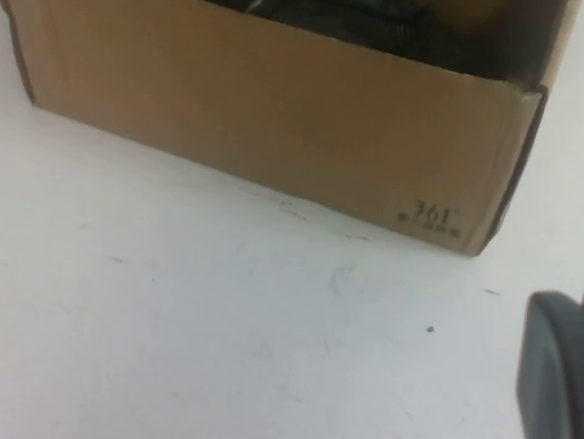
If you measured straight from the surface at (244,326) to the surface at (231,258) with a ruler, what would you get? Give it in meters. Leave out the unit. 0.047
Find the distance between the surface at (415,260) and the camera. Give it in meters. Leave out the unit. 0.425
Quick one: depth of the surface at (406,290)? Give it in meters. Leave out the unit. 0.410
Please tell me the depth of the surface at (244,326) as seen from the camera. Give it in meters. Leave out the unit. 0.388
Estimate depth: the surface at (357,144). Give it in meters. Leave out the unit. 0.401
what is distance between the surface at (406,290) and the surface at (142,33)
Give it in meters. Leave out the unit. 0.210
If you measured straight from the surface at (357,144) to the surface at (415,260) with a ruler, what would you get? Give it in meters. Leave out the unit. 0.079
